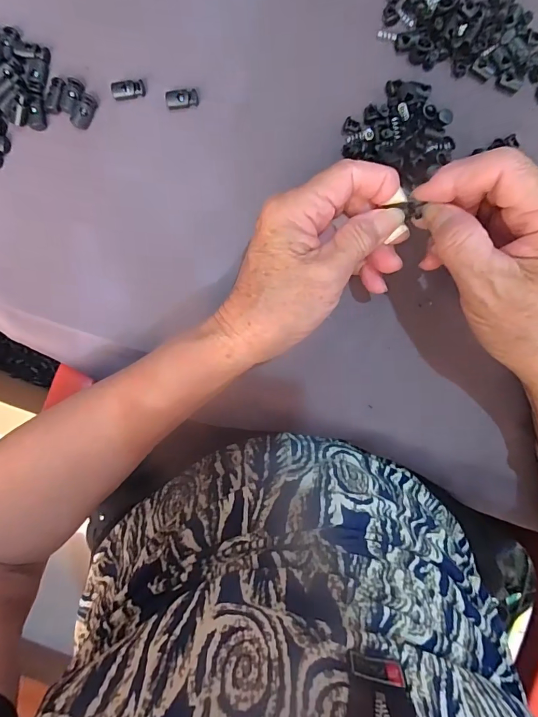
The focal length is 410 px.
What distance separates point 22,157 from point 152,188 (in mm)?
91

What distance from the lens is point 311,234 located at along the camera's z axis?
0.220 metres

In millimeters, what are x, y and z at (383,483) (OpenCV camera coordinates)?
(83, 91, 300)

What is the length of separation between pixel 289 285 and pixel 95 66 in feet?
0.696

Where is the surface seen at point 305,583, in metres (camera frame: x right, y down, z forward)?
(0.020, 0.126, 0.230)

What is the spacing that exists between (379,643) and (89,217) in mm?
302

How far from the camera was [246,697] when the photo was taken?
0.552 feet

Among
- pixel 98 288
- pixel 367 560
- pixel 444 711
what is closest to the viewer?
pixel 444 711

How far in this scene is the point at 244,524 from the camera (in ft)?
0.889

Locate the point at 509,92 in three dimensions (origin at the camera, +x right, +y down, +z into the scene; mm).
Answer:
(163, -180, 278)

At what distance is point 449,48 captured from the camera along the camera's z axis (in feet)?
0.891

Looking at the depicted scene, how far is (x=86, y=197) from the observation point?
27.4cm

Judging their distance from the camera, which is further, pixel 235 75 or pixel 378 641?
pixel 235 75

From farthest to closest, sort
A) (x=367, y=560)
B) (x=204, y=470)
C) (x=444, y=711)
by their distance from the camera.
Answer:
1. (x=204, y=470)
2. (x=367, y=560)
3. (x=444, y=711)

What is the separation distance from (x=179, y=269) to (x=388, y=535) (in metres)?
0.224

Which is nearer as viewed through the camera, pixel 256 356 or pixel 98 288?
pixel 256 356

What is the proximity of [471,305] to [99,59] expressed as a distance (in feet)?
0.937

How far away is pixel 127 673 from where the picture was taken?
0.181m

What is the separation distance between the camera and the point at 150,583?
0.267 metres

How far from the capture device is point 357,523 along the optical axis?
10.75 inches

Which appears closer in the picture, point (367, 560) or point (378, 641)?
point (378, 641)

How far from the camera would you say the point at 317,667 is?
186 millimetres

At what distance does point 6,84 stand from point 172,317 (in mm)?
182
